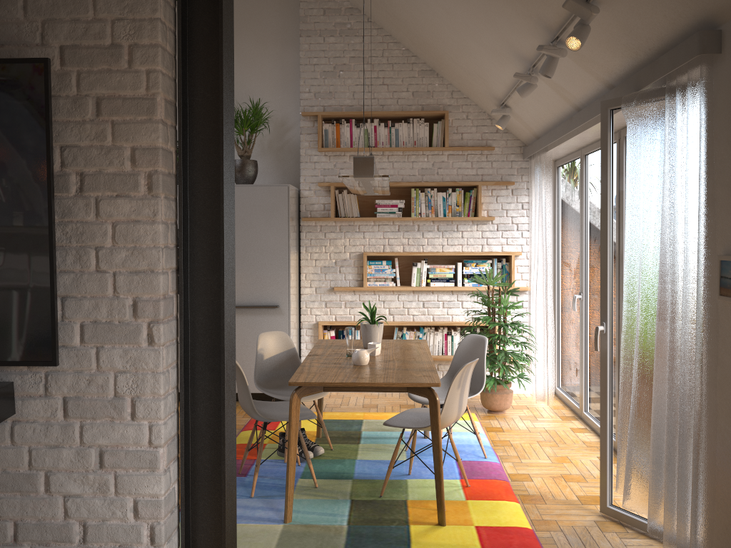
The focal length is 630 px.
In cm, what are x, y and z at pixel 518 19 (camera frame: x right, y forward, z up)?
(94, 388, 140)

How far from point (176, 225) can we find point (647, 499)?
2658 millimetres

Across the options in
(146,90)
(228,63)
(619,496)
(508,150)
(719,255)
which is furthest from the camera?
(508,150)

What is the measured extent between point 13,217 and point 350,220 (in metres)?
4.49

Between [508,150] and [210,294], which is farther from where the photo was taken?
[508,150]

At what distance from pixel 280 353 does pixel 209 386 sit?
2.75m

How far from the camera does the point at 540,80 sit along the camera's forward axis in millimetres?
4461

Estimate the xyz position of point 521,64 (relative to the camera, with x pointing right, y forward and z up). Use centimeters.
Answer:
(110, 447, 129)

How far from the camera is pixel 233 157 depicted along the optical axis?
1999mm

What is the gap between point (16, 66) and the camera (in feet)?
5.58

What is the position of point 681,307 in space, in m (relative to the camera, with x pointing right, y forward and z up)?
(1.44, 2.88, -0.27)

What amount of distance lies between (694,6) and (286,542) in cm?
304

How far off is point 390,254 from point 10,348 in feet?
14.9

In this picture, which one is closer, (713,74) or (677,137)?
(713,74)

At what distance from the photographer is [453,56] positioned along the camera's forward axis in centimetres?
538

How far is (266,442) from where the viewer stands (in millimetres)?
4629

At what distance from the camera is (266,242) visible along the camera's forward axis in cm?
574

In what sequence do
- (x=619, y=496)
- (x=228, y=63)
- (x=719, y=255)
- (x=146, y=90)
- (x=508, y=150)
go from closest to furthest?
(x=146, y=90) → (x=228, y=63) → (x=719, y=255) → (x=619, y=496) → (x=508, y=150)

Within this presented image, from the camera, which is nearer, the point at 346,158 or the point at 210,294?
the point at 210,294

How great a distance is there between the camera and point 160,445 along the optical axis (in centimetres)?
180

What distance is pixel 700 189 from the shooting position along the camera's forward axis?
2.67 meters

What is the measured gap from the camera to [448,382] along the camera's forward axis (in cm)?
457

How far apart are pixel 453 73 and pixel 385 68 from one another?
2.41ft
